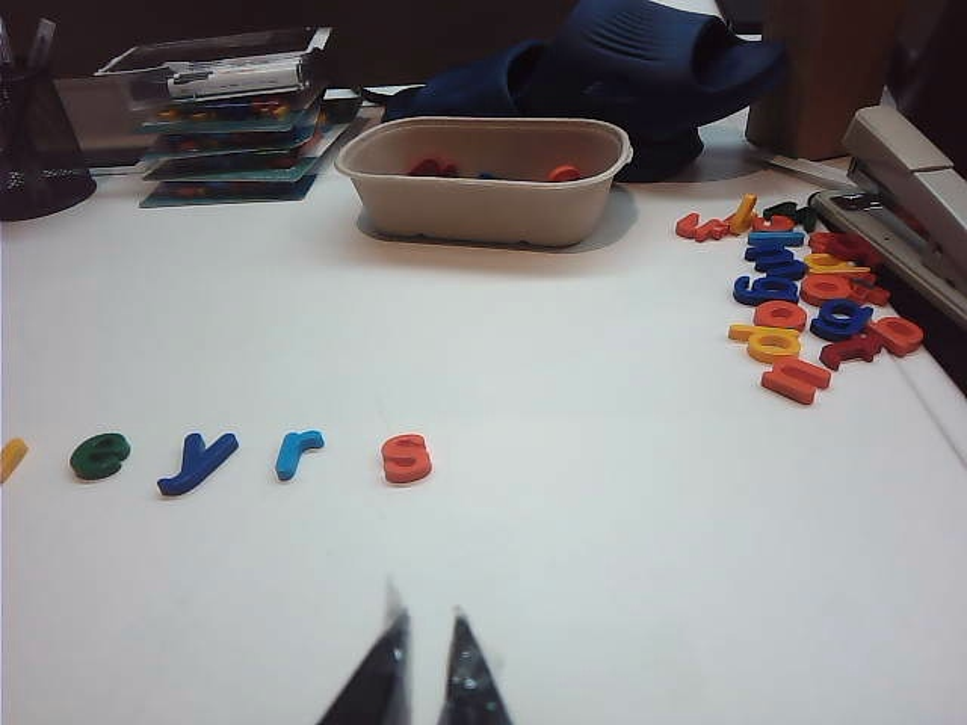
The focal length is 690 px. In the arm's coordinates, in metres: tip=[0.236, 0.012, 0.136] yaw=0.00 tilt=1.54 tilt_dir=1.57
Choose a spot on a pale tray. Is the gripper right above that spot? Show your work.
Pale tray: pixel (484, 182)
Going straight down, the gripper lands: below the image
Error right in the image ≈ -0.006 m
Error up in the image ≈ 0.338 m
Image right, in the arm's axes = (cos(yaw), sin(yaw)) = (cos(0.00), sin(0.00)) = (1.000, 0.000)
Image up, in the arm's axes = (-sin(yaw), cos(yaw)) = (0.000, 1.000)
Move = error right · image right + error up · image up = -0.006 · (1.000, 0.000) + 0.338 · (0.000, 1.000) = (-0.006, 0.338) m
Goal = tip + move = (0.236, 0.012) + (-0.006, 0.338) = (0.230, 0.350) m
Length of the move = √((-0.006)² + 0.338²) = 0.338 m
Lined up (within 0.02 m)? 0.338 ≥ 0.02, so no
